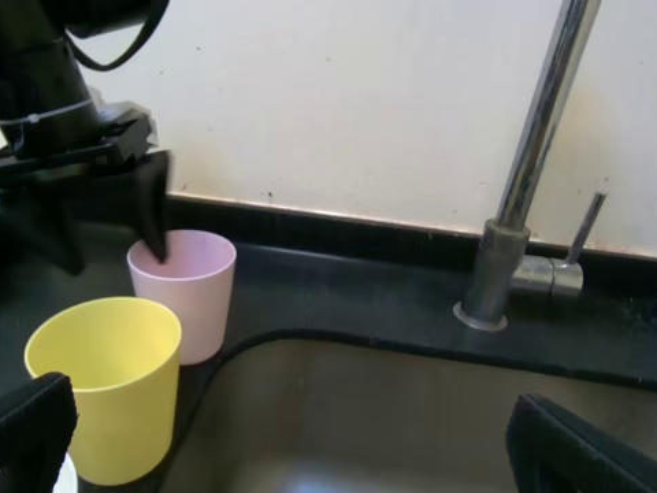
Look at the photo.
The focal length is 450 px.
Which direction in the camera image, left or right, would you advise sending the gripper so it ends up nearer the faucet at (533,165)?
right

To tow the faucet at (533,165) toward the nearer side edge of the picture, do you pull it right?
yes

